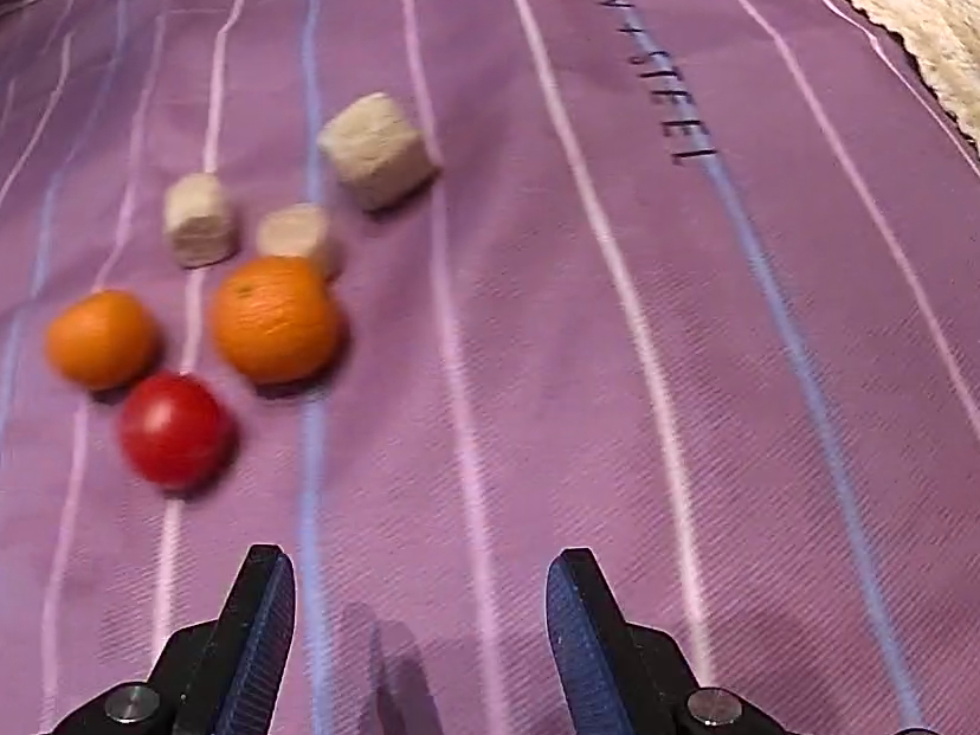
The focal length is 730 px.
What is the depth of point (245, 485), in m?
0.194
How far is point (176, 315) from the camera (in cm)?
23.3
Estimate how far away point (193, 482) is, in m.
0.191
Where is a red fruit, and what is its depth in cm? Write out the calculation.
Pixel: (173, 427)
Edges: (131, 389), (217, 475)
Apparent size = sqrt((217 - 131)^2 + (475 - 389)^2) = 122 px
Physical size ≈ 3.3 cm
Distance = focal length * physical size / apparent size = 730 * 3.3 / 122 = 19.7 cm
